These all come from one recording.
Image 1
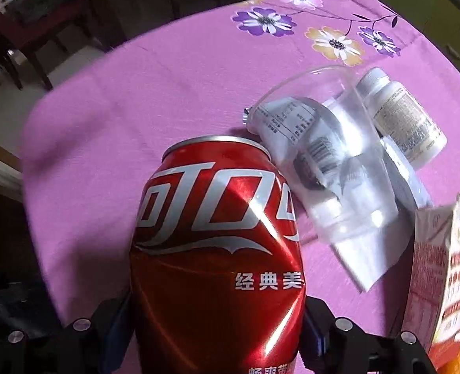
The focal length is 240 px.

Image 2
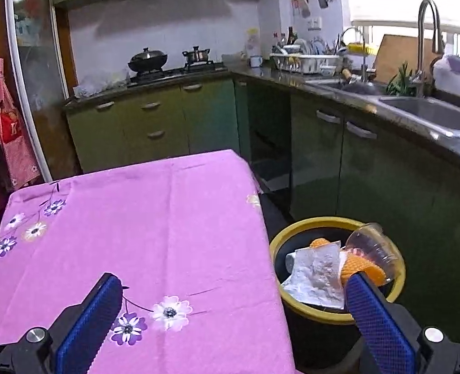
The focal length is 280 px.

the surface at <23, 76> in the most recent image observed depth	113 centimeters
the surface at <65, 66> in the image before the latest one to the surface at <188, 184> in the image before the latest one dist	154 centimeters
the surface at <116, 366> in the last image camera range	24 centimeters
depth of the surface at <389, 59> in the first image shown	21 centimeters
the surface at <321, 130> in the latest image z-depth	103 centimeters
